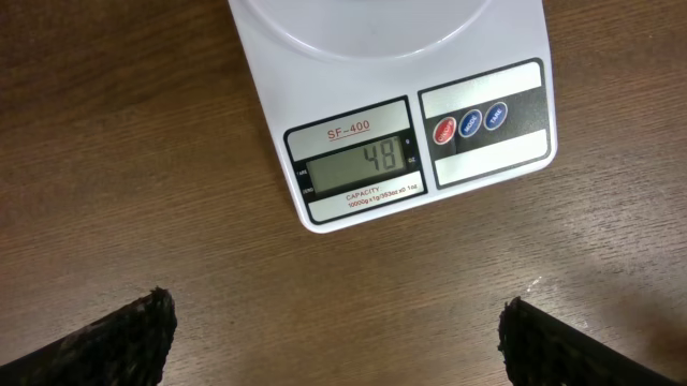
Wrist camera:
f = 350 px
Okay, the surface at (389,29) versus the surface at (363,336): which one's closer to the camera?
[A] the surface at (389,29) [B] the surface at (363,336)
A
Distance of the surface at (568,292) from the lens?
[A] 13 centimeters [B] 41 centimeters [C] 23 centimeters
C
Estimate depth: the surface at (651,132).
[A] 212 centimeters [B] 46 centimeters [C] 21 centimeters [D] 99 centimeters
C
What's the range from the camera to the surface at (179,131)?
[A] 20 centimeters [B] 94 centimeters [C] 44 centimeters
A
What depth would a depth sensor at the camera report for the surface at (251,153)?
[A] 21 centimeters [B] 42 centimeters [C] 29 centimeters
A
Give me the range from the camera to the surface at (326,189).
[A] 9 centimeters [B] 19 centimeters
B
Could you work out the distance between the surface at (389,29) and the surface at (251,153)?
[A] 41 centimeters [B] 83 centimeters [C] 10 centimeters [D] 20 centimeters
C
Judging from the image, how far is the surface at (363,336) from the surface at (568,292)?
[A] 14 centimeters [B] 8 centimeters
A
